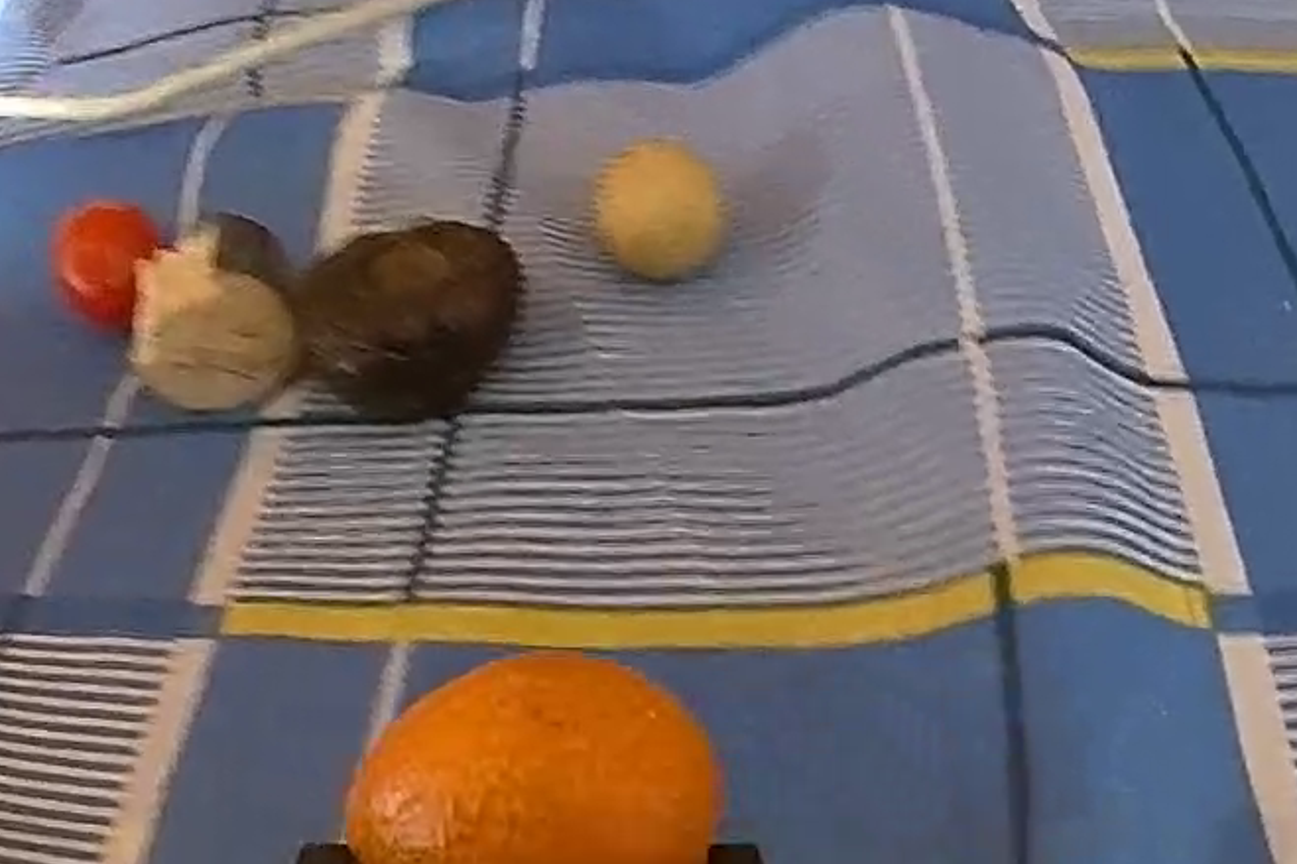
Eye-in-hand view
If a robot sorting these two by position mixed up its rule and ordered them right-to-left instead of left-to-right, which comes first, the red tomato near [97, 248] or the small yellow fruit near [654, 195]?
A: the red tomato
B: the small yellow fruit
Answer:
B: the small yellow fruit
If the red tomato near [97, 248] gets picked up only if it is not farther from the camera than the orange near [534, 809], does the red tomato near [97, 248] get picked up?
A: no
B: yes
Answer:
A: no
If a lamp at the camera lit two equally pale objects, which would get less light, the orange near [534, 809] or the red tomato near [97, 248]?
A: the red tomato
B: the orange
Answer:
A: the red tomato
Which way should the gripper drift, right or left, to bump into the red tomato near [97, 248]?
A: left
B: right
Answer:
A: left
